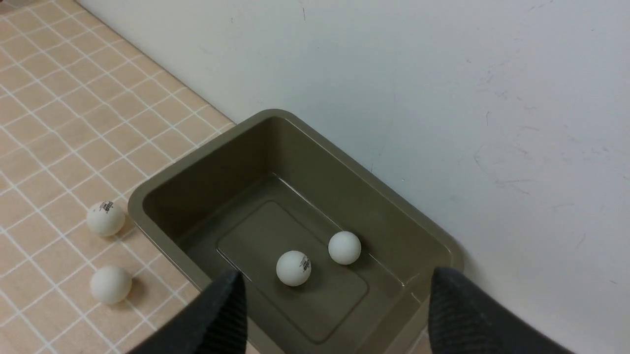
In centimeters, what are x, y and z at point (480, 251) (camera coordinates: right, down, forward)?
(17.2, 7.4, 49.4)

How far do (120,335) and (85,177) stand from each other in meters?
0.212

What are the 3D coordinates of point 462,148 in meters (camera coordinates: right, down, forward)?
(0.132, -0.035, 0.428)

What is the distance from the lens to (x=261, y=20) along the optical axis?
0.501 metres

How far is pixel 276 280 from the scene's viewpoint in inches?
20.72

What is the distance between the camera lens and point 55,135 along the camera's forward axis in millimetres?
591

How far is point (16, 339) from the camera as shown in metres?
0.444

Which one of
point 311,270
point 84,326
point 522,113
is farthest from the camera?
point 311,270

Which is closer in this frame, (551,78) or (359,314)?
(551,78)

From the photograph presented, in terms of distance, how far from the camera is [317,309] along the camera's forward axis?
514 mm

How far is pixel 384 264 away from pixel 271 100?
0.255 metres

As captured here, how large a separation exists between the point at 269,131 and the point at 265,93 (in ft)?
0.170

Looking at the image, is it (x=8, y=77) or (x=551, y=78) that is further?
(x=8, y=77)

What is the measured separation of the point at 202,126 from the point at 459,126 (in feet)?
1.244

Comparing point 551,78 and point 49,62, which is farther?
point 49,62

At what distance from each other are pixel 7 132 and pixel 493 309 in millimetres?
668

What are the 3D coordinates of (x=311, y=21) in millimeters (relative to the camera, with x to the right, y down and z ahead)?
(-13, -166, 455)

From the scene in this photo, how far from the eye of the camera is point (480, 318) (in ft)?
0.290

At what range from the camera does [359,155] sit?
53.0 centimetres

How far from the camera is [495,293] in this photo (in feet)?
1.701

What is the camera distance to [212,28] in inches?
22.32

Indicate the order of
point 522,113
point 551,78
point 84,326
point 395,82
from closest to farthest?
point 551,78 < point 522,113 < point 395,82 < point 84,326

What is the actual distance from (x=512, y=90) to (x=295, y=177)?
1.009 ft
